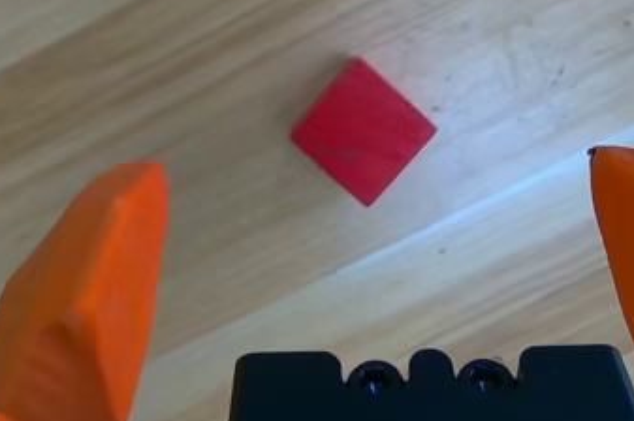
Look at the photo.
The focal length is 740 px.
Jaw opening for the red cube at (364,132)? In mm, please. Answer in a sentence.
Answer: From the image, the width of the red cube at (364,132) is estimated at 39 mm.
